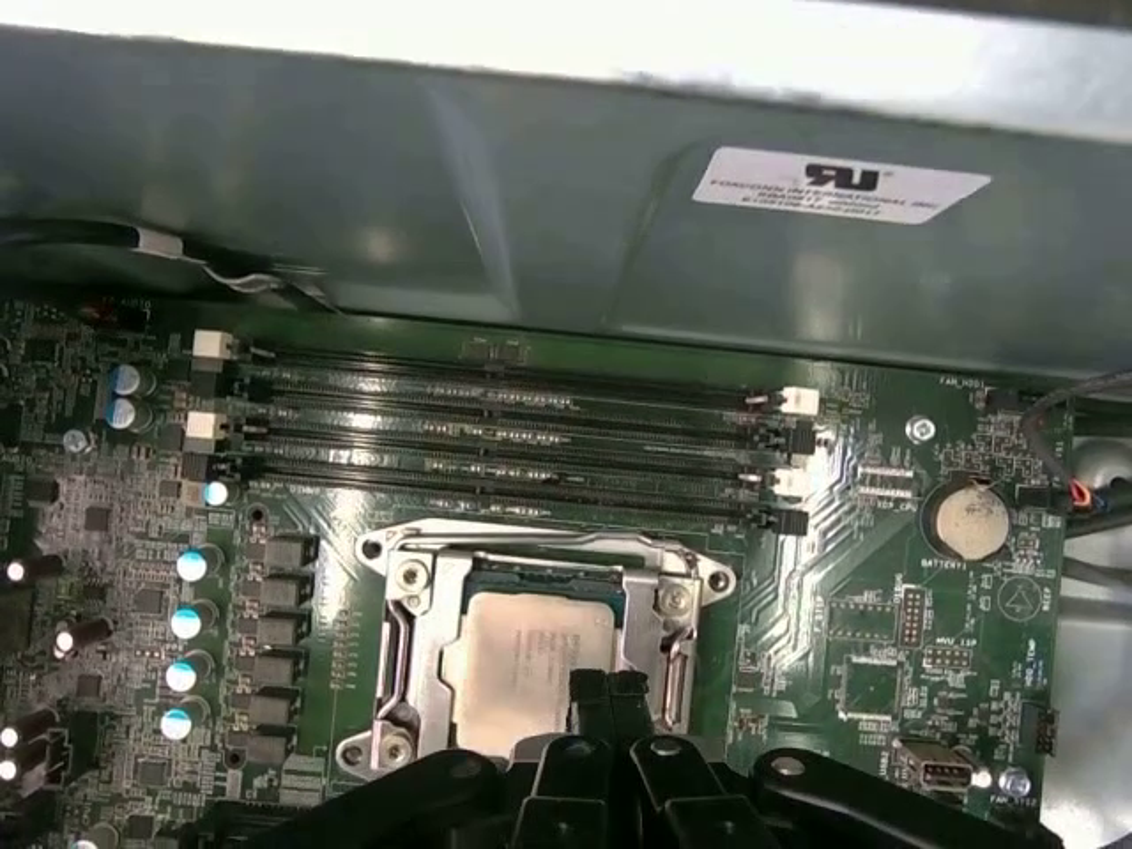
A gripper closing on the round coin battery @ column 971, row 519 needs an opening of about 2.0 centimetres.
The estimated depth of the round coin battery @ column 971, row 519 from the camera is 18.6 centimetres.
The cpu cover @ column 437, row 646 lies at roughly 18.2 centimetres from the camera.
